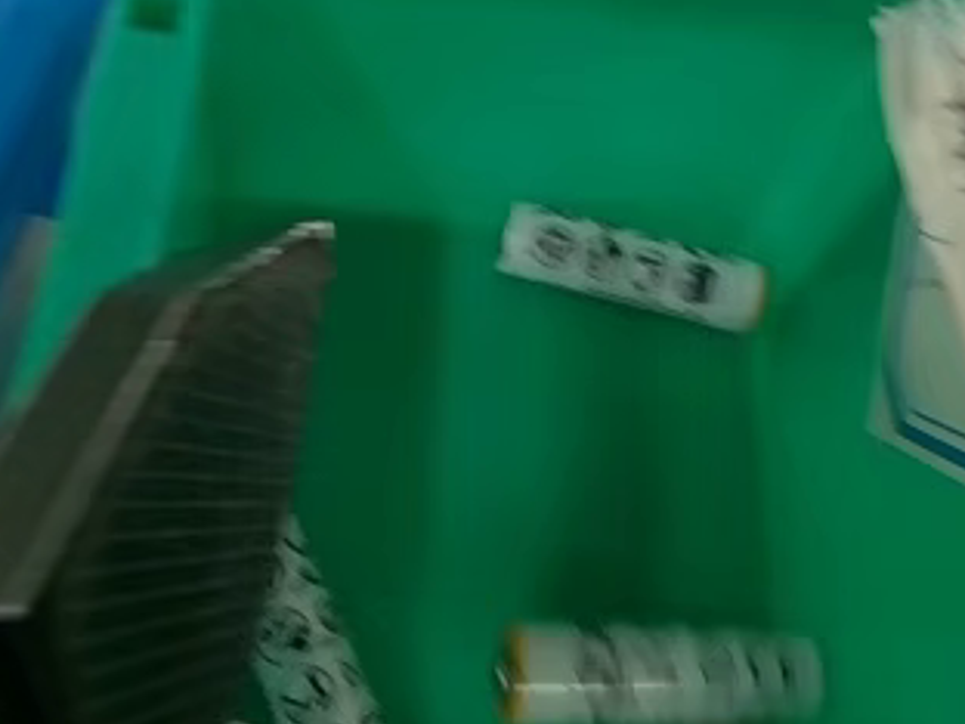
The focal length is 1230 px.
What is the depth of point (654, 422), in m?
0.22
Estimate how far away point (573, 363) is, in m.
0.22
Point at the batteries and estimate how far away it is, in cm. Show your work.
Location: (635, 270)
Edge pixels: (502, 235), (762, 302)
Size in the image = √((762 - 502)² + (302 - 235)²) = 268 px
Real size ≈ 5.0 cm
Depth = focal length · real size / size in the image = 1230 · 5.0 / 268 = 22.9 cm
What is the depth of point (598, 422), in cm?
21.9
